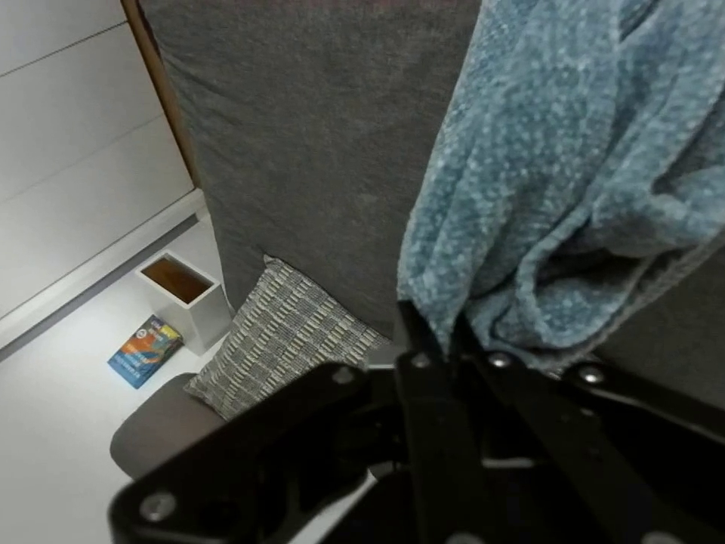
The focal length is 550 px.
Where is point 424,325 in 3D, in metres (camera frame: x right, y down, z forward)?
(0.016, 0.014, 0.147)

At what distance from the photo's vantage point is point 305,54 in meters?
0.915

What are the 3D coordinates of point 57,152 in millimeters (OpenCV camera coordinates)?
(-1353, -531, 2381)

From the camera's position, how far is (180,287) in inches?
103.89

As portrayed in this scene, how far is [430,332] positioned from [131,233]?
124.63 inches

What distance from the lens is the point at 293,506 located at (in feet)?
0.345

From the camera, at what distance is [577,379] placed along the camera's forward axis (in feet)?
0.397

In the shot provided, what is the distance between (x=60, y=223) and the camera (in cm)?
259.1

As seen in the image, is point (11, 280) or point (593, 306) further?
point (11, 280)

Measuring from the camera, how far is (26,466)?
2.412 metres

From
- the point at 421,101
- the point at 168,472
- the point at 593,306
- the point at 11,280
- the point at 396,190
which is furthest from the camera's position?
the point at 11,280

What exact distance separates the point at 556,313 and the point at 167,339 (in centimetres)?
288.6

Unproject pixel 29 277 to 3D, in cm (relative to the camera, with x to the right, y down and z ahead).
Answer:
(-161.6, 2.7, 259.5)

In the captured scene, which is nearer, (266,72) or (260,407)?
(260,407)

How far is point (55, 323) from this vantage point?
9.664 feet

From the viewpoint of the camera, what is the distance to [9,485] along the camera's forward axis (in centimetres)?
235.1

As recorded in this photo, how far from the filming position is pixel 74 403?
2.626 meters

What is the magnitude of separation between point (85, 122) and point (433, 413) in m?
2.738

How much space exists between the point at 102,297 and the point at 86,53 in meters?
1.366

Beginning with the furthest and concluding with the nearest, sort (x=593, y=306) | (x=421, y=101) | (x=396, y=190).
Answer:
(x=396, y=190), (x=421, y=101), (x=593, y=306)

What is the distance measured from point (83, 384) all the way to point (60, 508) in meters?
0.610

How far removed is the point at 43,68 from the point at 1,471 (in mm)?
1760

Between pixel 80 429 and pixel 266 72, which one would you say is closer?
pixel 266 72
